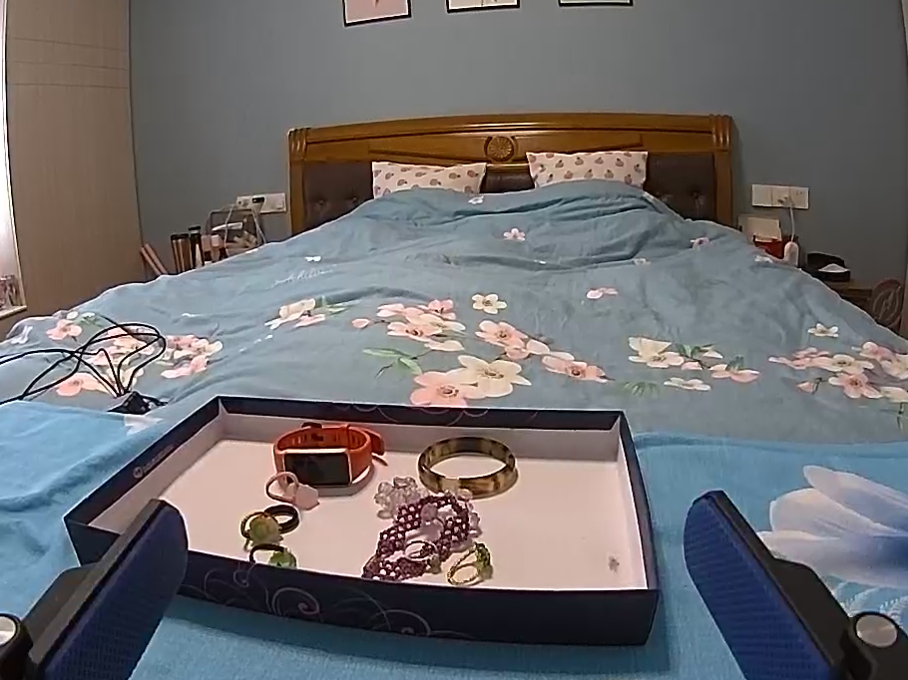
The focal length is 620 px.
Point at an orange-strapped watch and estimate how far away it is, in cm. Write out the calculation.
Position in the image: (347, 456)
Endpoints: (273, 453), (380, 456)
Size in pixels = √((380 − 273)² + (456 − 453)²) = 107 px
Actual size ≈ 6.9 cm
Depth = focal length × actual size ÷ size in pixels = 620 × 6.9 ÷ 107 = 40.0 cm
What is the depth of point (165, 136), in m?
2.700
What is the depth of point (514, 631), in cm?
23.5
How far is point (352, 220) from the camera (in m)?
2.031
